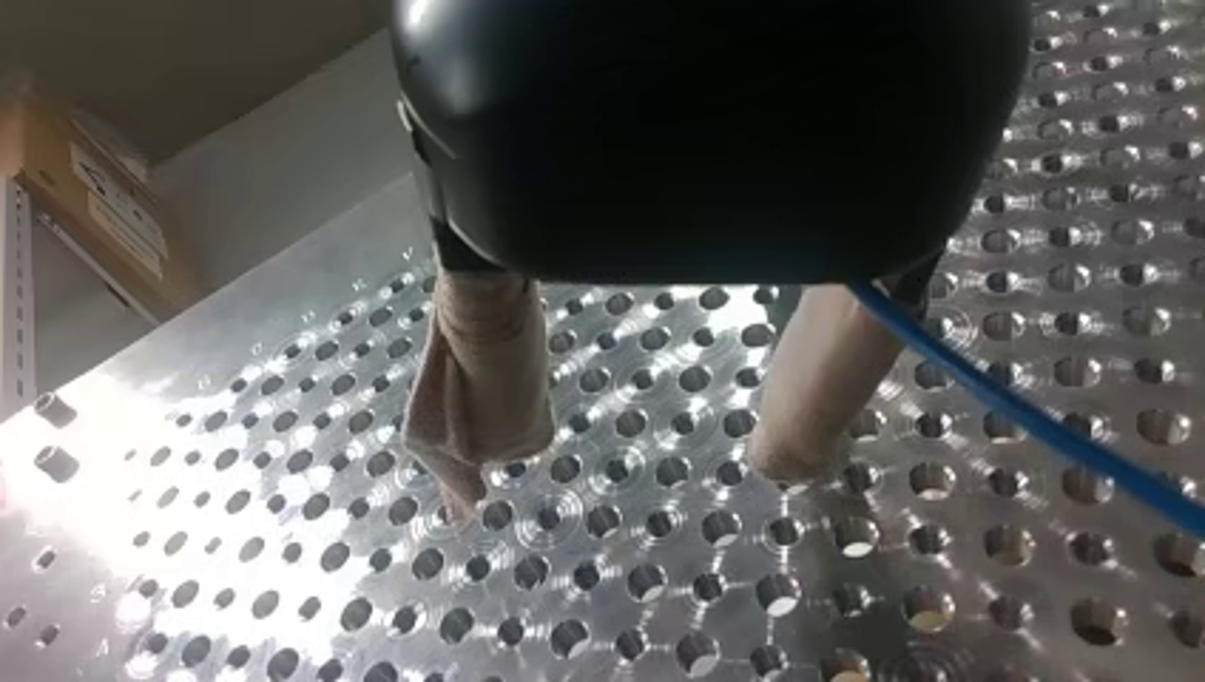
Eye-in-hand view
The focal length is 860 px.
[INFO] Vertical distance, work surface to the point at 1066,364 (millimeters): 0
